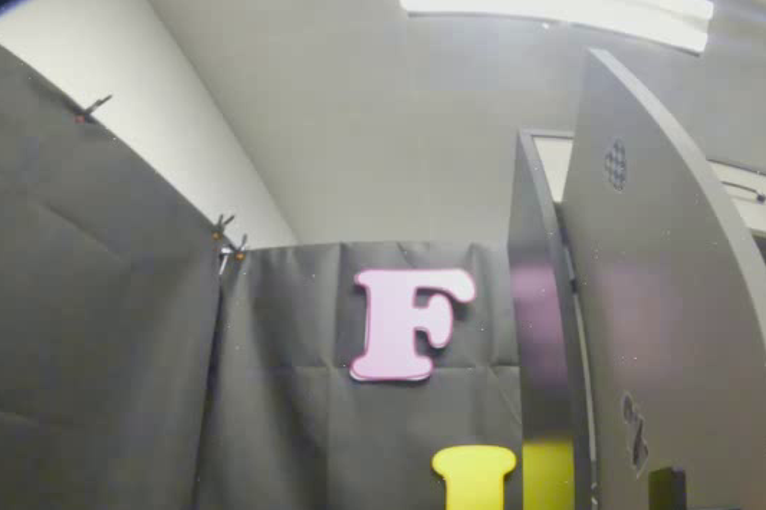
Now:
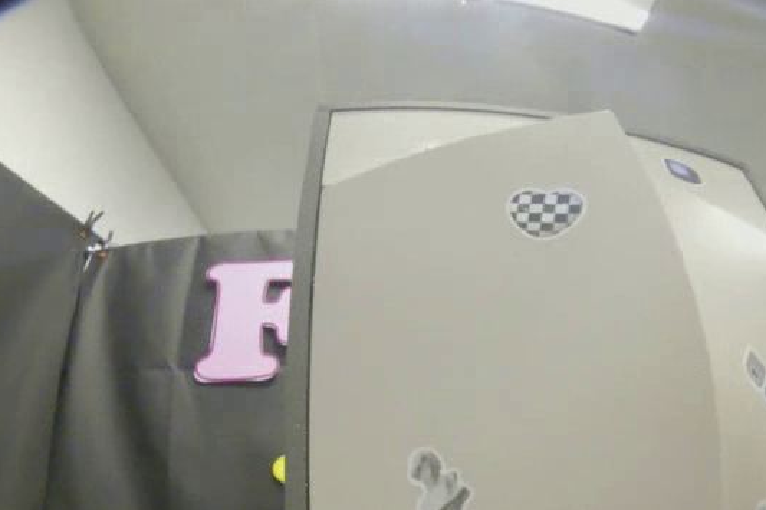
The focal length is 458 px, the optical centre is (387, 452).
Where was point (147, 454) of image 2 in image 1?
[305, 446]
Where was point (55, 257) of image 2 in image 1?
[195, 254]
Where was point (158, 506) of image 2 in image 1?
[317, 496]
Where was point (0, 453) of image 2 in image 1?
[150, 438]
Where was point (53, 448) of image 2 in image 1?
[199, 439]
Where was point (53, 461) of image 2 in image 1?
[199, 452]
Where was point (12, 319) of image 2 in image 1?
[161, 309]
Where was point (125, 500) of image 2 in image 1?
[281, 490]
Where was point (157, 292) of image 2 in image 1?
[304, 294]
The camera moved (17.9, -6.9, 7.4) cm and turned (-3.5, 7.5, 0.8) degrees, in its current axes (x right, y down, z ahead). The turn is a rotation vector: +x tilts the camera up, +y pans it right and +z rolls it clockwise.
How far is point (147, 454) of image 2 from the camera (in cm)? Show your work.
In image 1: (305, 446)
Lens distortion: too large to triangulate
Estimated depth ≈ 78.7 cm
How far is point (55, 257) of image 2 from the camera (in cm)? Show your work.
In image 1: (195, 254)
Lens distortion: too large to triangulate
Estimated depth ≈ 73.9 cm
